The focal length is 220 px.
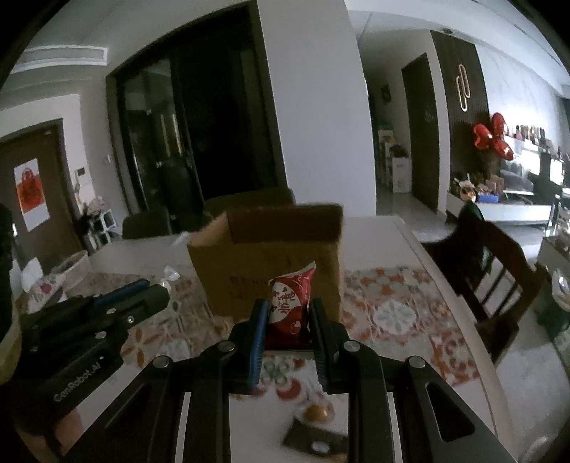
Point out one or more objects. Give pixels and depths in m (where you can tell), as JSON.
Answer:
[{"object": "wooden chair", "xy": [492, 271]}, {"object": "red snack packet", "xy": [289, 306], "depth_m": 0.110}, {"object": "gold-wrapped sweet", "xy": [315, 411], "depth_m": 0.193}, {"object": "box", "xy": [271, 256], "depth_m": 0.280}, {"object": "dark packet", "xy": [315, 442]}]

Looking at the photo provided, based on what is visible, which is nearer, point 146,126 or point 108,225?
point 146,126

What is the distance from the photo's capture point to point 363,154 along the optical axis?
50.15 inches

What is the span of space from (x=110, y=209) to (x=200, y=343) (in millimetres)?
2218

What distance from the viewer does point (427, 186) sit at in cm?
251.0

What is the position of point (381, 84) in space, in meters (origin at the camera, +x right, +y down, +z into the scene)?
(1.740, -2.988, 3.010)

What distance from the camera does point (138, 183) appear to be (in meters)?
1.651

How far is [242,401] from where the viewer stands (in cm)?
22.7

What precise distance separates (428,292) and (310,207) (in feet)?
0.892

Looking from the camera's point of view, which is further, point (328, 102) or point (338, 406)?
point (328, 102)

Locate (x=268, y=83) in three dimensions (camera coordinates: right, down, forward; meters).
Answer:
(-0.128, -1.024, 1.112)

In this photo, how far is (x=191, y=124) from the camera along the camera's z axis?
1.405 m

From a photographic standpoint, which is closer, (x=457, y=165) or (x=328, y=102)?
(x=328, y=102)

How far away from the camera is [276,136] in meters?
1.283

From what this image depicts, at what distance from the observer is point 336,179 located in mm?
1379

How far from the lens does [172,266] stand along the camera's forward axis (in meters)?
0.587

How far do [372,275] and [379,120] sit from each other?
4.056 m

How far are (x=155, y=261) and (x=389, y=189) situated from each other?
11.428 feet
